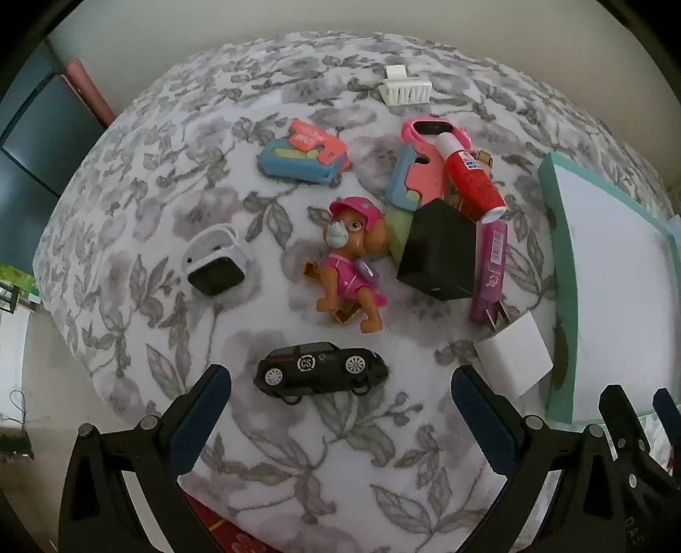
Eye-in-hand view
The range from the camera to the surface at (321, 177) is 188 mm.
Looking through the camera, the red glue bottle at pixel (473, 180) is about 145 mm away.
The flowered cloth at pixel (298, 460) and the red glue bottle at pixel (473, 180) are 215 mm apart.
Straight-line distance, the black toy car at pixel (320, 370) to the surface at (321, 177): 142 mm.
Seen from the camera, the black toy car at pixel (320, 370) lies at a depth of 132 mm.
